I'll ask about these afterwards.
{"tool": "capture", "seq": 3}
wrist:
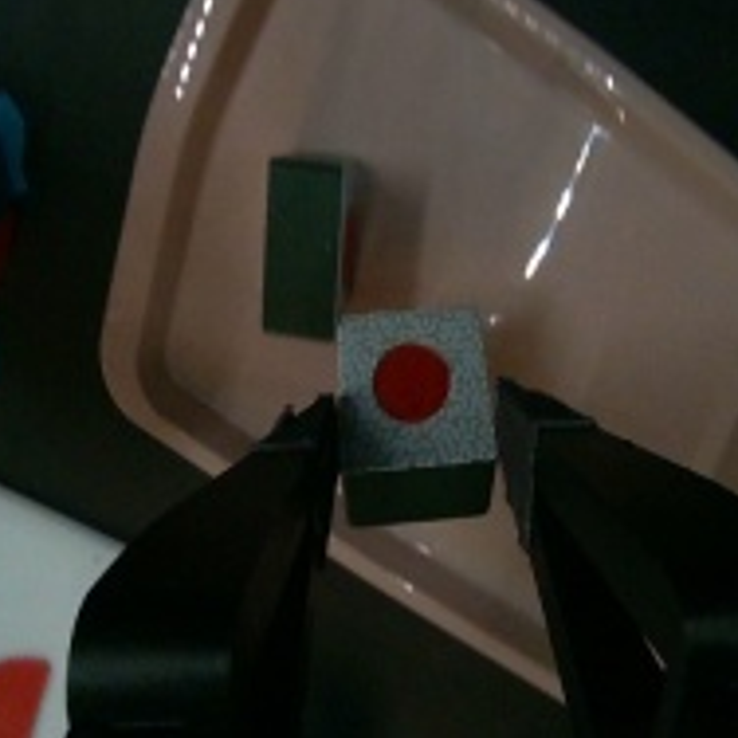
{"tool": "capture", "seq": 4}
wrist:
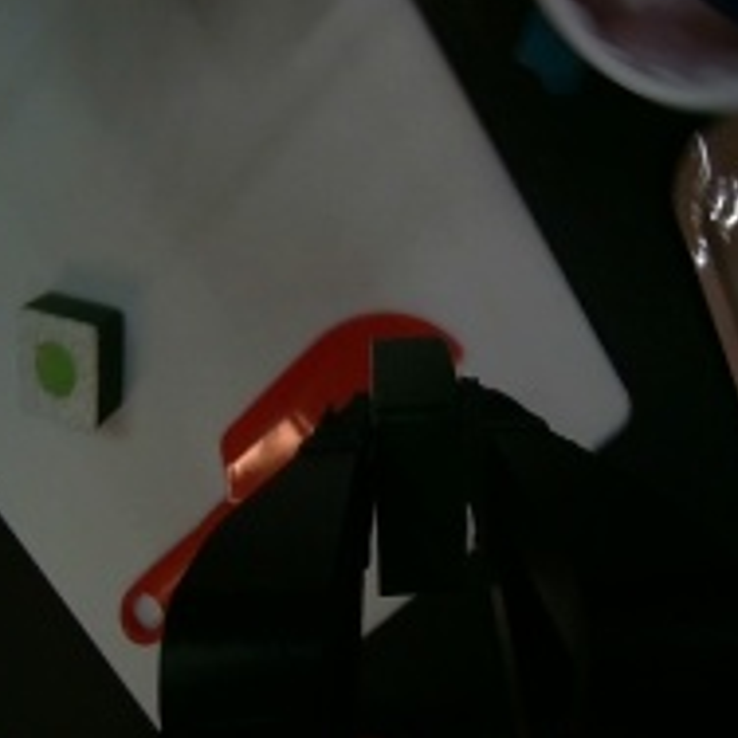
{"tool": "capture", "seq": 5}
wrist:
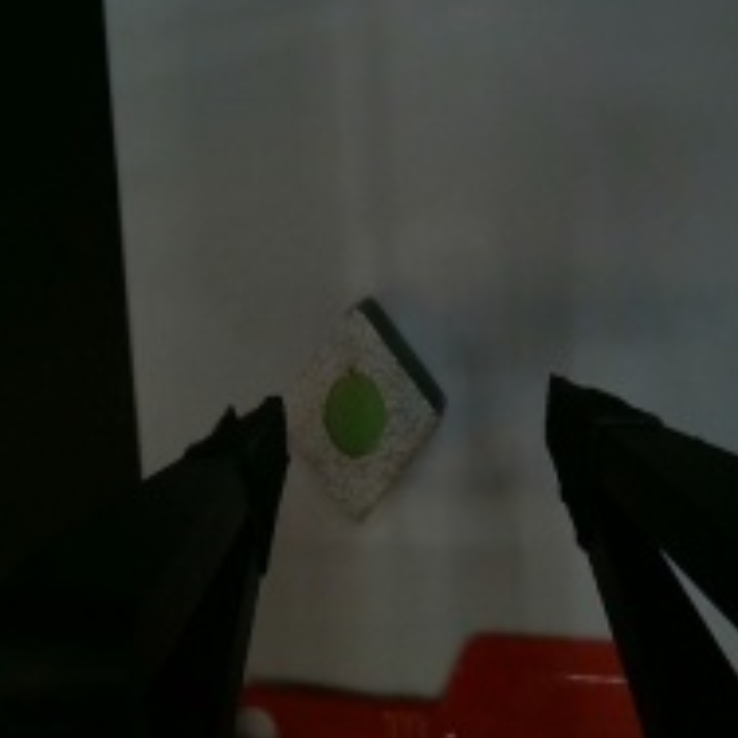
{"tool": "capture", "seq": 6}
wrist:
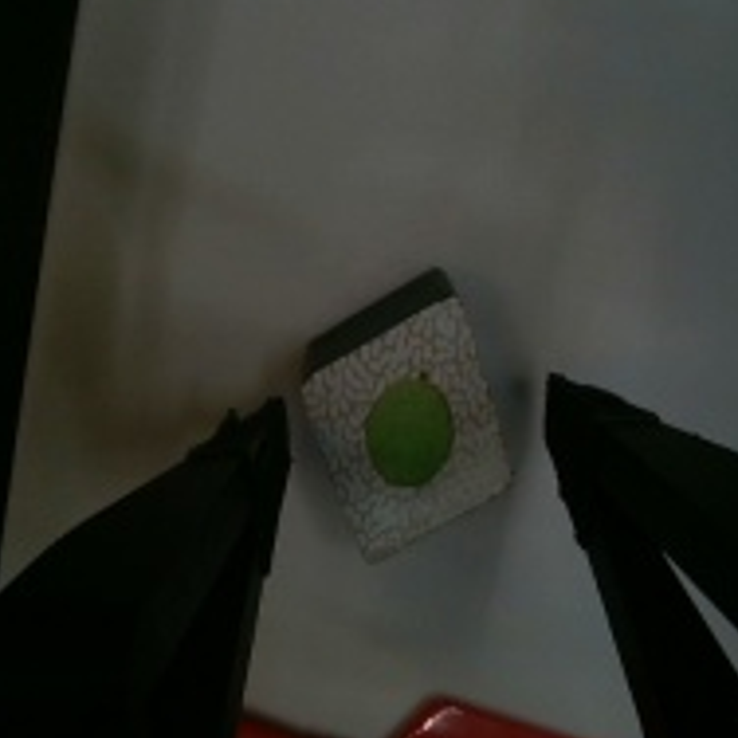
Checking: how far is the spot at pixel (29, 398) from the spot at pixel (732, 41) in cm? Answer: 15.8
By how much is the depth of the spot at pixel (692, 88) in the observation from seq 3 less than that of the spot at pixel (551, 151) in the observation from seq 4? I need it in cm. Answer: 4.8
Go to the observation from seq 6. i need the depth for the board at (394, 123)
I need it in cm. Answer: 12.3
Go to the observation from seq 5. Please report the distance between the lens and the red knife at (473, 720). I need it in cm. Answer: 18.9
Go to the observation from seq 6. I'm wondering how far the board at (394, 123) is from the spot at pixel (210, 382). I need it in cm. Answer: 5.7
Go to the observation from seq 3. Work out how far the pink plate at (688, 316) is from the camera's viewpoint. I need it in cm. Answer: 20.0
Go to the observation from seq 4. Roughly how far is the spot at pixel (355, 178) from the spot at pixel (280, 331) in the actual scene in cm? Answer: 5.9
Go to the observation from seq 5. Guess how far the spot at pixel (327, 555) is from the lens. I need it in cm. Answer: 18.9
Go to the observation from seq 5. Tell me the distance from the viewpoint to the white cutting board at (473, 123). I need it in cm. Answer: 16.4
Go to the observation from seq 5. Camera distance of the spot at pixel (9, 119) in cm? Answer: 18.4
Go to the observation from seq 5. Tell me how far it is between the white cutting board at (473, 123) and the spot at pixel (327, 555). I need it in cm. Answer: 10.4
